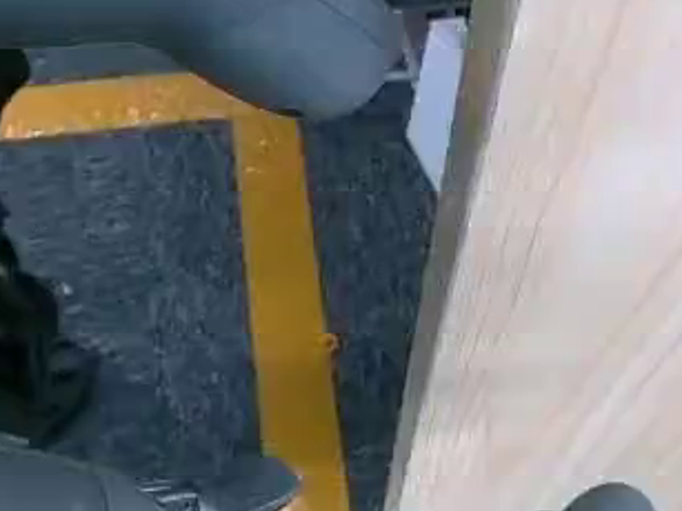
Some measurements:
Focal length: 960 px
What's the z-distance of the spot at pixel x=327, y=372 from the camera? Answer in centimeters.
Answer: 79.6 centimeters
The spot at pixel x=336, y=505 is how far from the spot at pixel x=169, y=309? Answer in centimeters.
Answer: 21.7 centimeters
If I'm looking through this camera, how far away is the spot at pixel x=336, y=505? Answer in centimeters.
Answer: 74.0 centimeters
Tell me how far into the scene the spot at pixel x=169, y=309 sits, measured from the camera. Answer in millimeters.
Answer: 817 millimeters
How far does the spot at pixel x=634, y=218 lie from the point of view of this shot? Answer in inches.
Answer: 6.6 inches
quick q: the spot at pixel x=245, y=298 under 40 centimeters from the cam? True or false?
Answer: False
